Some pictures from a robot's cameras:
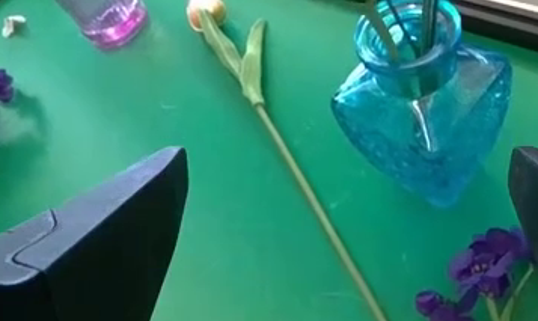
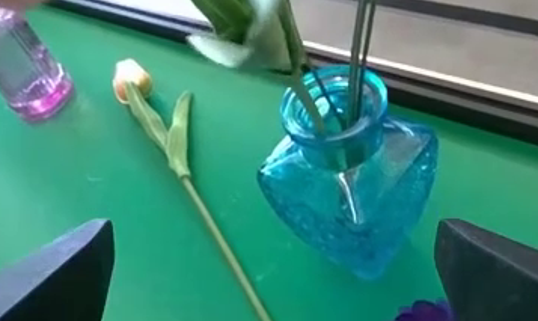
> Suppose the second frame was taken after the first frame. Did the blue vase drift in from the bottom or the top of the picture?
the top
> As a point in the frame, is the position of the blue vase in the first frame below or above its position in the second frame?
above
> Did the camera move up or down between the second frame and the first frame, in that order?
down
